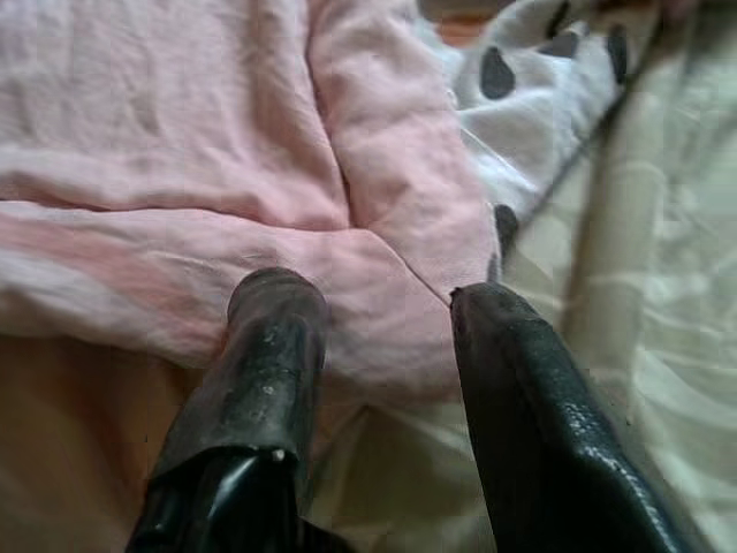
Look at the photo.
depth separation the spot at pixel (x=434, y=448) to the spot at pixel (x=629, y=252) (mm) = 27
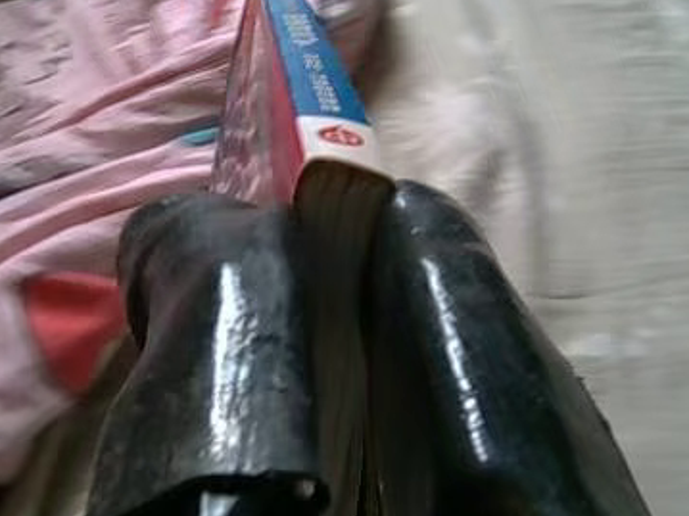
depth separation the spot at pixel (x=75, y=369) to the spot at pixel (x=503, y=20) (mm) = 286
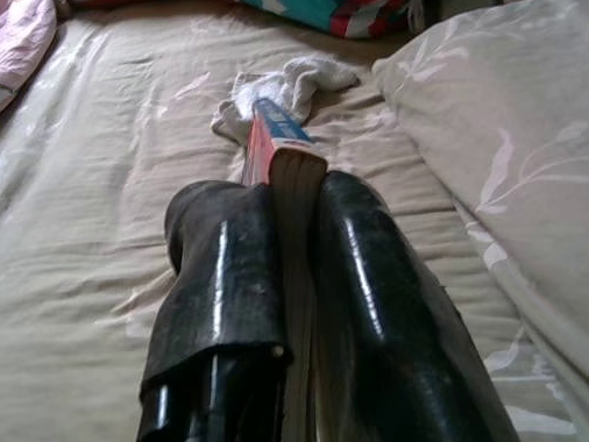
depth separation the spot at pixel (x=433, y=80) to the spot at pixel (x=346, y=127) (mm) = 100
